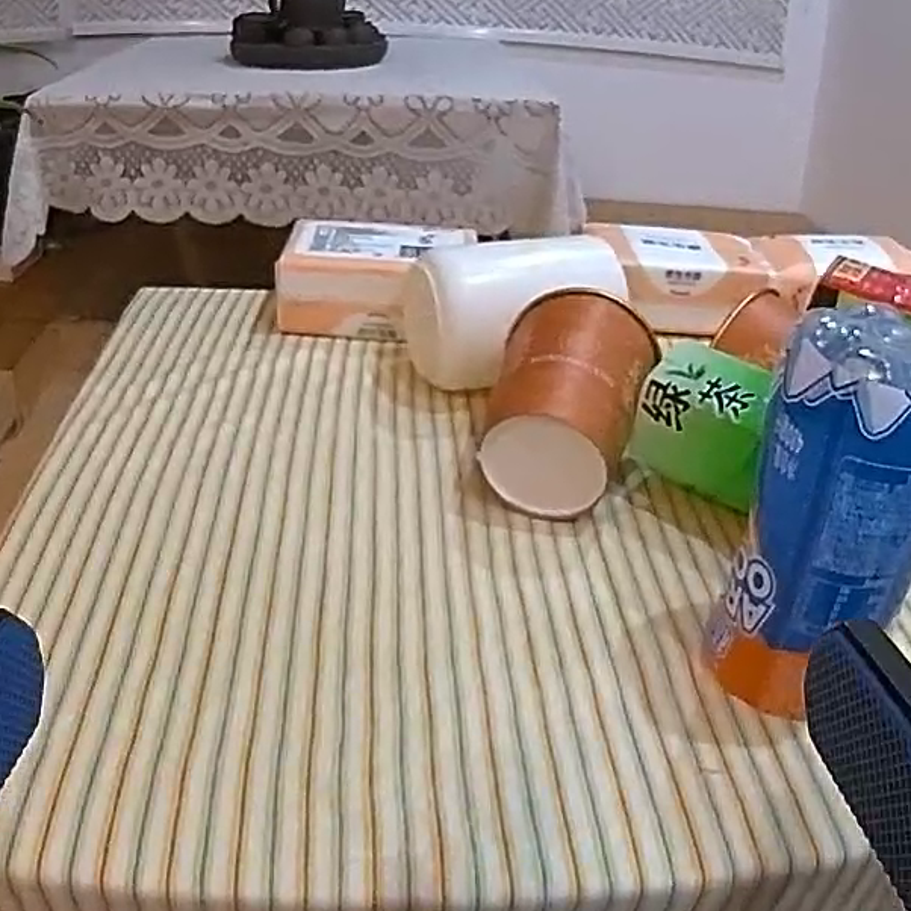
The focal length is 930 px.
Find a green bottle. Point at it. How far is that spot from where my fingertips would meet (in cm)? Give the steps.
Where the fingertips would meet: pixel (426, 583), depth: about 13.1 cm
Green bottle: pixel (699, 424), depth: about 36.4 cm
Forward = object depth - fingertip depth = 36.4 - 13.1 = 23.3 cm
Right of the fingertips: about 11.0 cm
Down from the fingertips: about -0.1 cm
Distance = sqrt(forward^2 + right^2 + down^2) = sqrt(23.3^2 + 11.0^2 + (-0.1)^2) = 25.8 cm
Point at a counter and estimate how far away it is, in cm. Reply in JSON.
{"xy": [271, 674], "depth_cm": 28.7}
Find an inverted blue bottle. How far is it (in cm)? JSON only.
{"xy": [851, 507], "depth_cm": 24.2}
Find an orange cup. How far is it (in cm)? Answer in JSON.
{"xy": [563, 409], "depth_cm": 35.4}
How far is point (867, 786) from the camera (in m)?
0.092
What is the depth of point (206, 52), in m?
1.480
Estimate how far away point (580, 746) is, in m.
0.265
